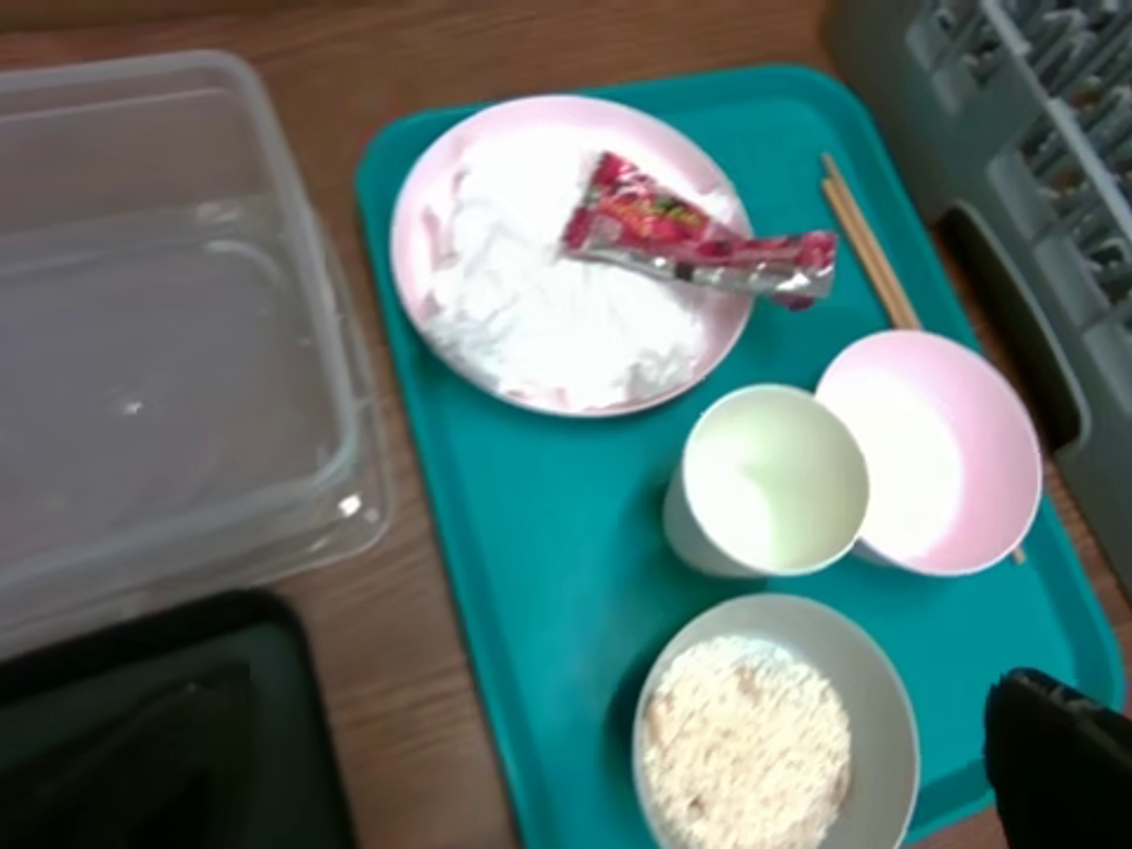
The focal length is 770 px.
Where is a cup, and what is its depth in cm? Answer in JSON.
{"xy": [765, 482], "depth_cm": 36.0}
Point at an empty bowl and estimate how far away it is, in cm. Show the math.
Position in the image: (946, 449)
Edges: (905, 331), (966, 573)
Apparent size = √((966 - 905)² + (573 - 331)²) = 250 px
Real size ≈ 11.9 cm
Distance from the camera = focal length · real size / apparent size = 770 · 11.9 / 250 = 36.7 cm
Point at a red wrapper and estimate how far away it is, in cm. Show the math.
Position in the image: (685, 225)
Edges: (580, 201), (826, 292)
Apparent size = √((826 - 580)² + (292 - 201)²) = 262 px
Real size ≈ 13.1 cm
Distance from the camera = focal length · real size / apparent size = 770 · 13.1 / 262 = 38.5 cm
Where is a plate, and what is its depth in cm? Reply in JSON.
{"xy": [439, 225], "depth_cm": 39.0}
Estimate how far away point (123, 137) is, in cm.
31.2
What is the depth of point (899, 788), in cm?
31.5
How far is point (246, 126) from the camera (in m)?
0.319
